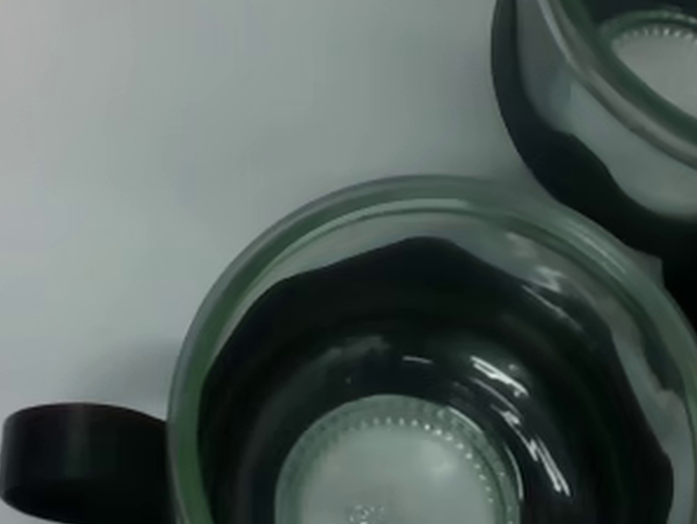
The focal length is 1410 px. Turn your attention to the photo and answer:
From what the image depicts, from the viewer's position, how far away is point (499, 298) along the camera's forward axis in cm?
21.8

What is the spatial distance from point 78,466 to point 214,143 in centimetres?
7.7

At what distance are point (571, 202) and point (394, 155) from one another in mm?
34

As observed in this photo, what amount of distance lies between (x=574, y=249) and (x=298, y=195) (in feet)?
0.201

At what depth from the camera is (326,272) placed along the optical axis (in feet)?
0.685

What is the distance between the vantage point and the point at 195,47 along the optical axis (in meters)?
0.258

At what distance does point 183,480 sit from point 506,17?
10.5 cm

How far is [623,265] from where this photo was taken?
203 millimetres

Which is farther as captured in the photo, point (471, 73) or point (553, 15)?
point (471, 73)

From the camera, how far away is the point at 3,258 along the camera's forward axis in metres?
0.238

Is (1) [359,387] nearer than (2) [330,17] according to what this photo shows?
Yes

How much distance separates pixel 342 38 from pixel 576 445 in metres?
0.090

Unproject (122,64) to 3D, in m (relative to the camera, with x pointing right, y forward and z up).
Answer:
(-0.040, 0.255, 0.035)

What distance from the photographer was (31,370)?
0.230 metres

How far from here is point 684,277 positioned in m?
0.234

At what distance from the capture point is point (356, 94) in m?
0.259

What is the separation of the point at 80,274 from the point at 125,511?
4.8cm

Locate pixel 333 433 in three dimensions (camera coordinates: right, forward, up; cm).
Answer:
(-0.3, 23.1, -2.8)

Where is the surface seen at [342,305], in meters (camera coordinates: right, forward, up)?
(-0.001, 0.217, -0.007)

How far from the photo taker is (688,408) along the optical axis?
19.7 centimetres
